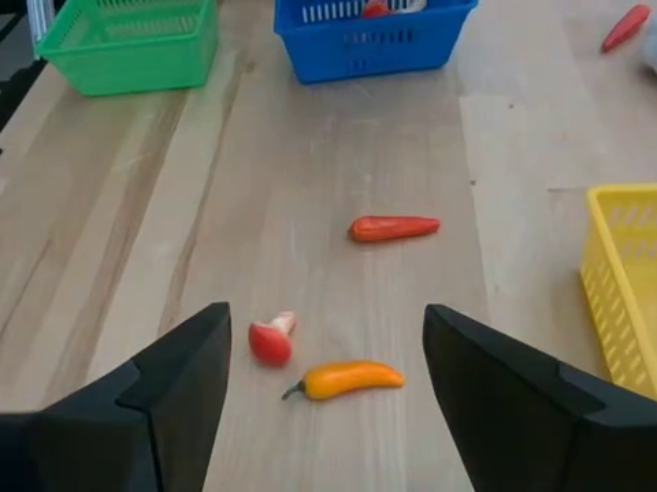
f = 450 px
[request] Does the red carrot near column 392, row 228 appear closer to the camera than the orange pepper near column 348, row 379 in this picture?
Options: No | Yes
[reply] No
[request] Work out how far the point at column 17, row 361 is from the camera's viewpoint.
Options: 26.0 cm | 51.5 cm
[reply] 26.0 cm
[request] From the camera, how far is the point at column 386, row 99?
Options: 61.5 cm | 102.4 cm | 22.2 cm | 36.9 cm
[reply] 36.9 cm
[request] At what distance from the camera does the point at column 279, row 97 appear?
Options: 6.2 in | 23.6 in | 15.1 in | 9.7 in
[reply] 15.1 in
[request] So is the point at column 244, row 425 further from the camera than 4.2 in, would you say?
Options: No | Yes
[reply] Yes
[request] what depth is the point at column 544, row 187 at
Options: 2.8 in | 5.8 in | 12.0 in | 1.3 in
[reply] 12.0 in
